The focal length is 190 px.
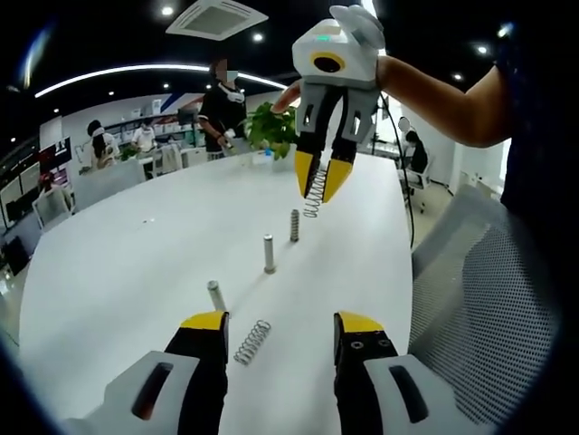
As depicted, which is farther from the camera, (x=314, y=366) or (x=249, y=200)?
(x=249, y=200)

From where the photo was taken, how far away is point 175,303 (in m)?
0.204

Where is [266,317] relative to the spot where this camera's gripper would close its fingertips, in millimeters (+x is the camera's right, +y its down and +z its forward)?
(-26, 47, 83)

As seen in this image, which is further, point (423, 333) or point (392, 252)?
point (392, 252)

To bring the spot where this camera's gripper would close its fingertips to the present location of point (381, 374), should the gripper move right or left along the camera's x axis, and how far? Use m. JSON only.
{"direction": "right", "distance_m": 0.030}

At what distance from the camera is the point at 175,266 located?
10.56 inches

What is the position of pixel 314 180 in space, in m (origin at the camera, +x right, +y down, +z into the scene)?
(0.030, -0.046, 0.196)

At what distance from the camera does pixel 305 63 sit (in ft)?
0.410

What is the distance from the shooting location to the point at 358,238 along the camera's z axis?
34.8 centimetres

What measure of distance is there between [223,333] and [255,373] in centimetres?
10.0

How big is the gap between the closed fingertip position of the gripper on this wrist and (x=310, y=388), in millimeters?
90

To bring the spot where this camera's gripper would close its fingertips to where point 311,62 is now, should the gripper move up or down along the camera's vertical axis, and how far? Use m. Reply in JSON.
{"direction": "up", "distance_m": 0.198}

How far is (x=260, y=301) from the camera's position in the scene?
0.722 ft

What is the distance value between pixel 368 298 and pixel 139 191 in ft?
3.050

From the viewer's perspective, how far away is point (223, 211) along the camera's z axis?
1.503ft

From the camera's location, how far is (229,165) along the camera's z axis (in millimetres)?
1050

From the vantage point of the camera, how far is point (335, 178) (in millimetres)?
176

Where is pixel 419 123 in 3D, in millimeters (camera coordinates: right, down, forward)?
(3329, -2514, 3425)

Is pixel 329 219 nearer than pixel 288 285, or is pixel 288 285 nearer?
pixel 288 285

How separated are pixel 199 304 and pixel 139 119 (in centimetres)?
537.7

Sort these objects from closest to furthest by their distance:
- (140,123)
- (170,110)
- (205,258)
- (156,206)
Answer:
(205,258) → (156,206) → (140,123) → (170,110)

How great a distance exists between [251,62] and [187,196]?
4669 mm

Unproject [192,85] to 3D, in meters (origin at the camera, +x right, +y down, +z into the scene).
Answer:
(-2.498, -3.695, 3.650)

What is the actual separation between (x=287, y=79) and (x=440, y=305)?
19.016 feet

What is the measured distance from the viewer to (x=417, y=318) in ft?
0.683

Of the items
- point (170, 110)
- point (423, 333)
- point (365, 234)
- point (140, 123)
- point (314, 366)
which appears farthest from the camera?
point (170, 110)

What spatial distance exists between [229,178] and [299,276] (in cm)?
61.2
